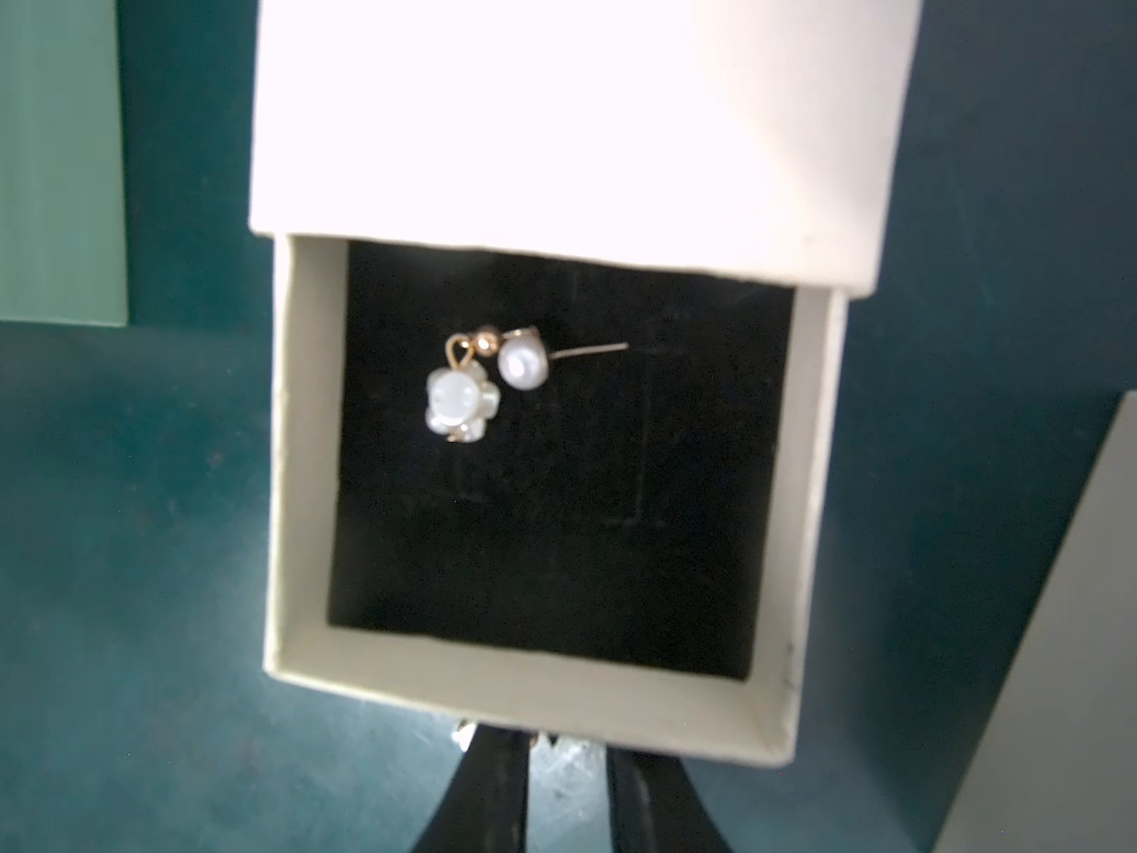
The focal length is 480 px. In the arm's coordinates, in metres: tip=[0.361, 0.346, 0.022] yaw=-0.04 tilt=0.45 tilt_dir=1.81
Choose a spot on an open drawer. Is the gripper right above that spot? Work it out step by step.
Open drawer: pixel (298, 443)
Going straight down, the gripper lands at: (557, 667)
Offset right in the image ≈ -0.037 m
Offset up in the image ≈ 0.048 m
Image right, in the arm's axes = (cos(yaw), sin(yaw)) = (cos(-0.04), sin(-0.04)) = (0.999, -0.040)
Image up, in the arm's axes = (-sin(yaw), cos(yaw)) = (0.040, 0.999)
Move = offset right × image right + offset up × image up = -0.037 × (0.999, -0.040) + 0.048 × (0.040, 0.999) = (-0.035, 0.049) m
Goal = tip + move = (0.361, 0.346) + (-0.035, 0.049) = (0.326, 0.395) m
Distance to move = √((-0.035)² + 0.049²) = 0.060 m
Lined up (within 0.02 m)? 0.060 ≥ 0.02, so no
